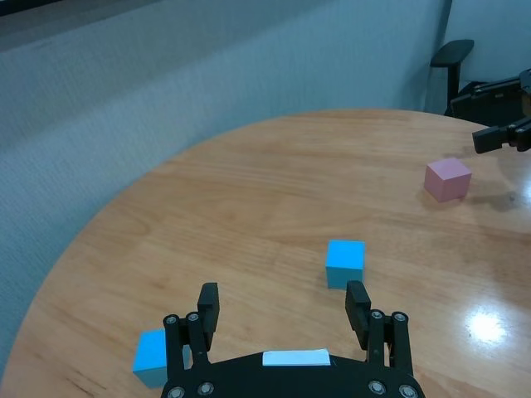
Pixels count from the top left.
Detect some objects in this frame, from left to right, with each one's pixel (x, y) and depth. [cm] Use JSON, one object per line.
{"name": "blue cube", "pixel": [149, 364], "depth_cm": 23.1}
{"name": "blue cube", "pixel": [344, 263], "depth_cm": 26.5}
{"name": "pink cube", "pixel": [447, 179], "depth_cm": 31.7}

